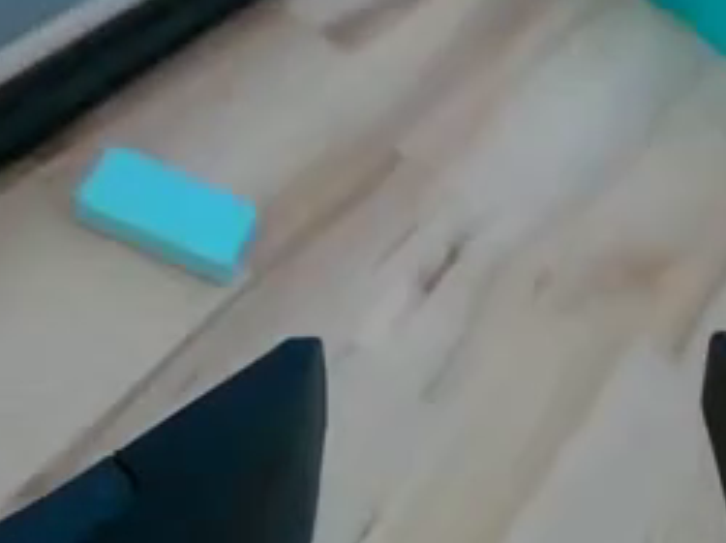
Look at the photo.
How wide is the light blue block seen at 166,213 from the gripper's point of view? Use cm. Looks like 3 centimetres.
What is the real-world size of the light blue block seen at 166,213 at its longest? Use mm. About 66 millimetres.
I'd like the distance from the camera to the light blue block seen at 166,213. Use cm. 34 centimetres, roughly.
